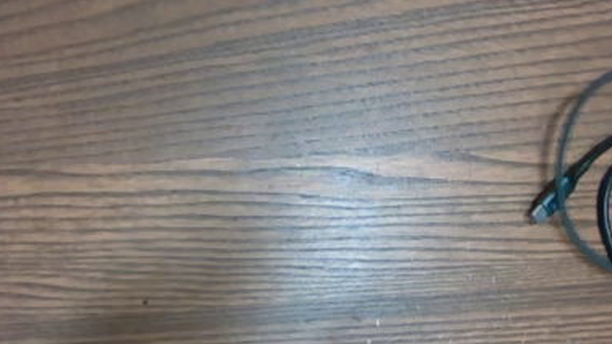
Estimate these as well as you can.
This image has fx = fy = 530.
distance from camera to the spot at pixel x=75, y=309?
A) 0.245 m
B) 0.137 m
A)
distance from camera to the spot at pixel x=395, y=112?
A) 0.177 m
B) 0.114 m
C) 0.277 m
C)
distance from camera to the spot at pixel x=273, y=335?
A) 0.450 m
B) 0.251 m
B)
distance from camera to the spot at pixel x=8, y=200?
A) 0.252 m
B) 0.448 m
A)
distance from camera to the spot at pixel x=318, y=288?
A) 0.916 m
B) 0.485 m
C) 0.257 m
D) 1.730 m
C)
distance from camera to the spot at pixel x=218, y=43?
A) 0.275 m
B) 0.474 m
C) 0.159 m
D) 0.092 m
A)
